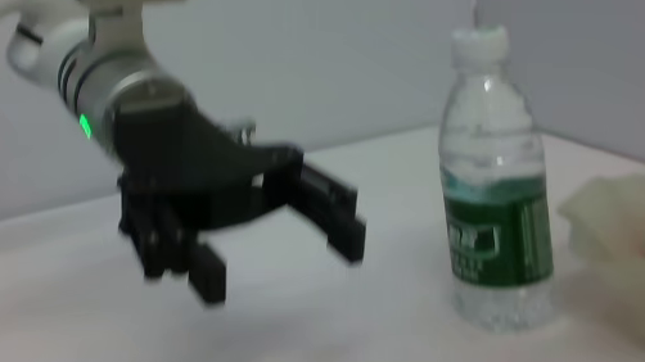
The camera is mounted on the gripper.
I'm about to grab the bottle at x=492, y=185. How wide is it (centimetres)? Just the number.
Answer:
6
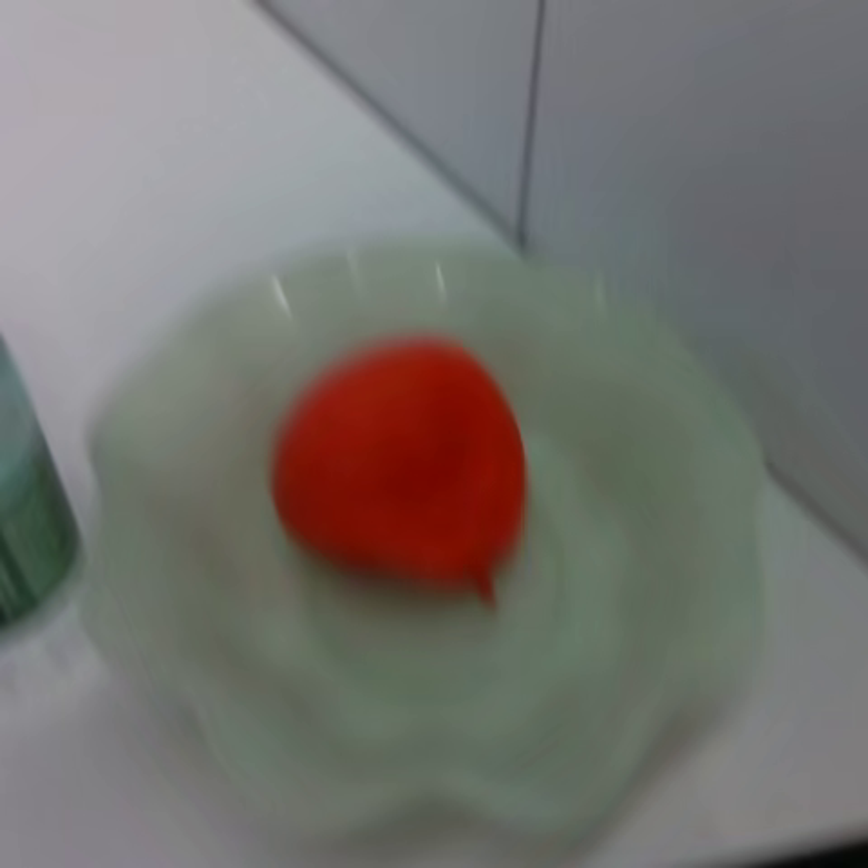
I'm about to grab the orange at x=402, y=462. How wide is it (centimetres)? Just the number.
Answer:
8
